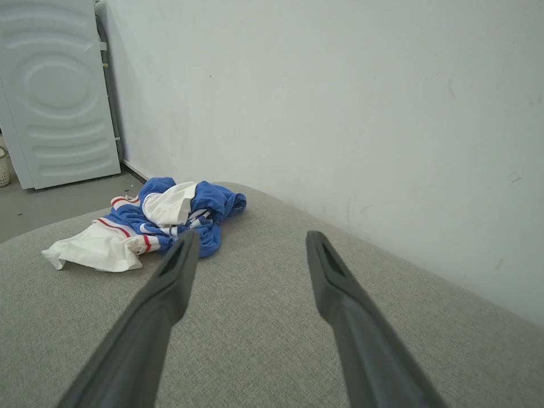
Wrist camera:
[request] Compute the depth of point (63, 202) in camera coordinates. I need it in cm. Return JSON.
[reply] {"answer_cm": 126.7}
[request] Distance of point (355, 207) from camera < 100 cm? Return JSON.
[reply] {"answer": true}
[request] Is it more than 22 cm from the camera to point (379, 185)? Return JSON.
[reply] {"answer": true}
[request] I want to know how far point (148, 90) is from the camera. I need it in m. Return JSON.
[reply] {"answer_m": 1.128}
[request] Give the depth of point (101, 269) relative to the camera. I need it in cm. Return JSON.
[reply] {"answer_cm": 30.3}
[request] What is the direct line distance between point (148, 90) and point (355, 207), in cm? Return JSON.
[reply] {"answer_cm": 99.8}
